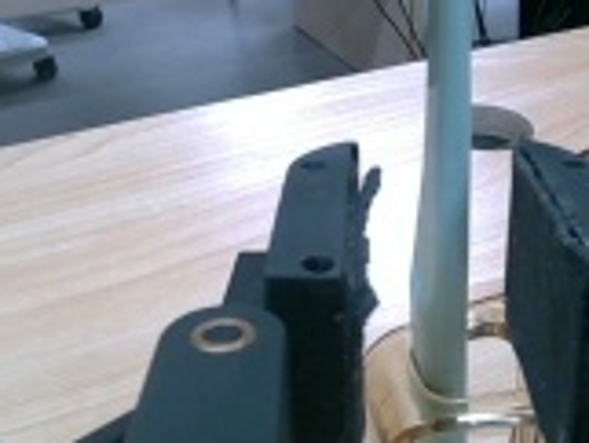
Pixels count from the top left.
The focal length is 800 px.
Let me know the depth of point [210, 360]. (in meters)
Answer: About 0.068 meters.
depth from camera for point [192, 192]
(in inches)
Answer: About 13.6 inches.
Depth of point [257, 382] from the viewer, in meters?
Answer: About 0.065 meters.
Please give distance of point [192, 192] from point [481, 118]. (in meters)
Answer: About 0.152 meters.
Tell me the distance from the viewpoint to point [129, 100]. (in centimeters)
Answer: About 191.0 centimeters.
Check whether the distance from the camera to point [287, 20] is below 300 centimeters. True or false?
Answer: True.
